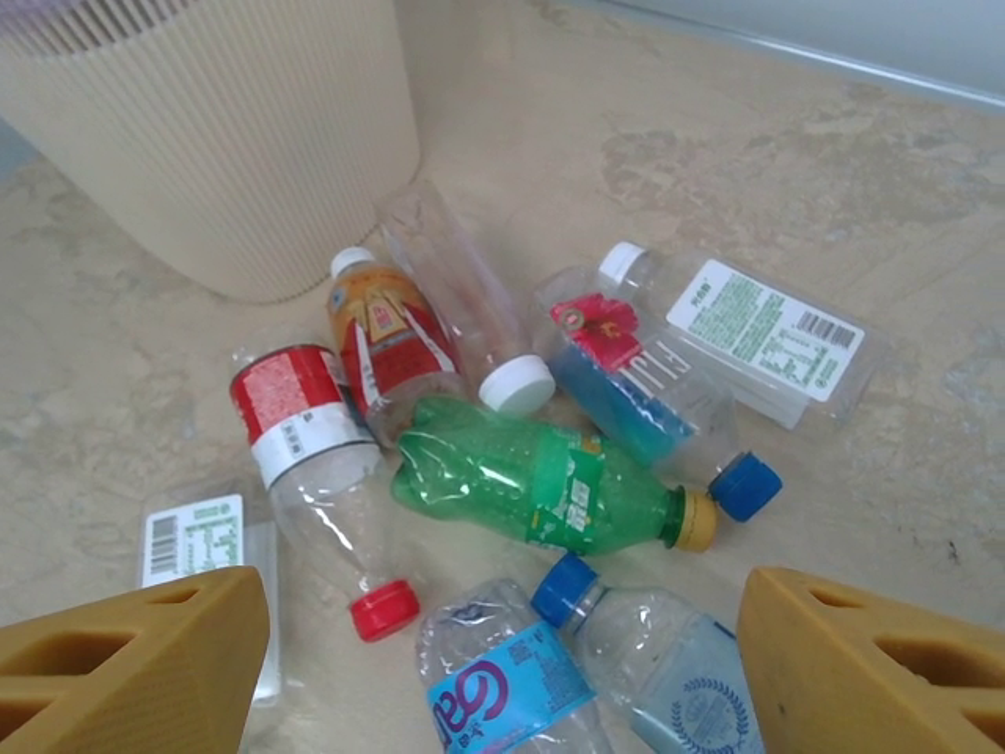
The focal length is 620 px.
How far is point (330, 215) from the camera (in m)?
0.40
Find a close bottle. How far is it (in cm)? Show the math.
Position in the image: (654, 655)
Edges: (613, 703), (705, 615)
Span in pixels = √((705 − 613)² + (703 − 615)²) = 127 px
Physical span ≈ 5.3 cm
Distance from the camera = focal length × physical span / span in pixels = 620 × 5.3 / 127 = 25.9 cm
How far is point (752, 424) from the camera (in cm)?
35.2
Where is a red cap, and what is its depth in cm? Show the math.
Position in the image: (388, 608)
Edges: (355, 625), (414, 596)
Span in pixels = √((414 − 355)² + (625 − 596)²) = 66 px
Physical span ≈ 3.0 cm
Distance from the camera = focal length × physical span / span in pixels = 620 × 3.0 / 66 = 28.2 cm
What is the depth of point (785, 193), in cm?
43.1
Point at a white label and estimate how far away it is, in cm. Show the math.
Position in the image: (765, 329)
Edges: (688, 288), (845, 368)
Span in pixels = √((845 − 688)² + (368 − 288)²) = 176 px
Physical span ≈ 9.1 cm
Distance from the camera = focal length × physical span / span in pixels = 620 × 9.1 / 176 = 32.1 cm
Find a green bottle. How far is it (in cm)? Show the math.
Position in the image: (539, 483)
Edges: (398, 446), (713, 528)
Span in pixels = √((713 − 398)² + (528 − 446)²) = 325 px
Physical span ≈ 15.9 cm
Distance from the camera = focal length × physical span / span in pixels = 620 × 15.9 / 325 = 30.3 cm
